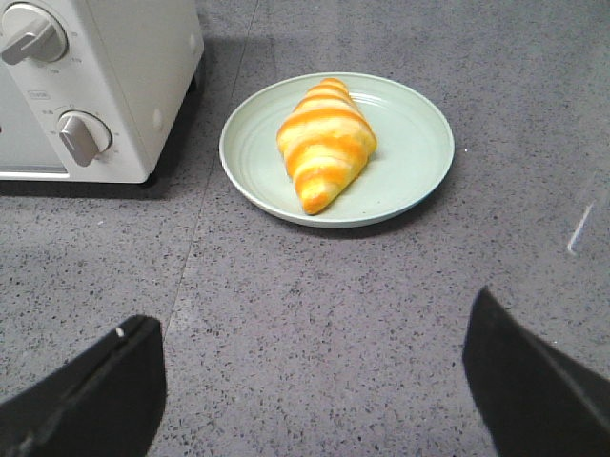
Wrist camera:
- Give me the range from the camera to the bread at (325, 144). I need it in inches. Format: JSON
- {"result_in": 14.5}
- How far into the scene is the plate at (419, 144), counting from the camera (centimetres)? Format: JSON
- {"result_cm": 41.5}
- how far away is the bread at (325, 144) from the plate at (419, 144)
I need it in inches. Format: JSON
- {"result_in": 3.8}
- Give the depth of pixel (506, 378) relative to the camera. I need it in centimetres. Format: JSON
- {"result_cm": 9.4}
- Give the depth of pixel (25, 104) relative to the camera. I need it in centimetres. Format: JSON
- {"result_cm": 32.2}
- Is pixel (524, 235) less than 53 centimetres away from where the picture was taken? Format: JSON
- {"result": true}
